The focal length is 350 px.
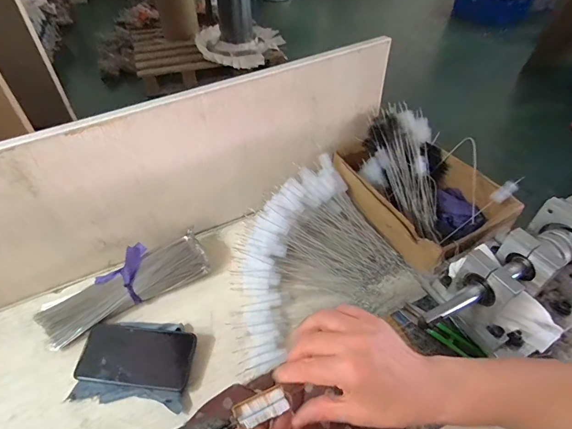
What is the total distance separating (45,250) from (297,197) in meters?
0.42

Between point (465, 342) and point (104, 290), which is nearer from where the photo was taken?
point (465, 342)

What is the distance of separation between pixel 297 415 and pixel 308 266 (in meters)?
0.30

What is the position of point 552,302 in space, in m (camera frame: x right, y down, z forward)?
(0.349, 0.115, 0.476)

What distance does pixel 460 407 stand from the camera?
11.28 inches

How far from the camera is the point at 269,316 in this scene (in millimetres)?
529

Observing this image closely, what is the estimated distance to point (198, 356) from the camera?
512 mm

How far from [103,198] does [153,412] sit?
316 millimetres

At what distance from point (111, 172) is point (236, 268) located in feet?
0.81

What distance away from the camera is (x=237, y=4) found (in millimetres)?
2518

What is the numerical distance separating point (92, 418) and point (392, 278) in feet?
1.60

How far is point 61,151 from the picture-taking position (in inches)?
17.92

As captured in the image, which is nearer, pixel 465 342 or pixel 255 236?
pixel 465 342

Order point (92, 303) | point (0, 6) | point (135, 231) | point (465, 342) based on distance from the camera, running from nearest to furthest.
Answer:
point (465, 342), point (92, 303), point (135, 231), point (0, 6)

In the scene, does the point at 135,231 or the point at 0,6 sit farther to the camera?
the point at 0,6

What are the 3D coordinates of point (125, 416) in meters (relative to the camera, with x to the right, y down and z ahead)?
(-0.211, 0.265, 0.450)

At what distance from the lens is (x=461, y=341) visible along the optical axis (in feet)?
1.55

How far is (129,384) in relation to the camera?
0.47m

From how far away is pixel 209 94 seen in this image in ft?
1.65

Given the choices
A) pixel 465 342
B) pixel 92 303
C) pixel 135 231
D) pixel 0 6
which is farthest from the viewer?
pixel 0 6

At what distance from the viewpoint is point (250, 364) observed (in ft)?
1.61

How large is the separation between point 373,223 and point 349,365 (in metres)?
0.40

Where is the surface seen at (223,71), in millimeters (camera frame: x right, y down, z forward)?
(-485, -1107, 2657)
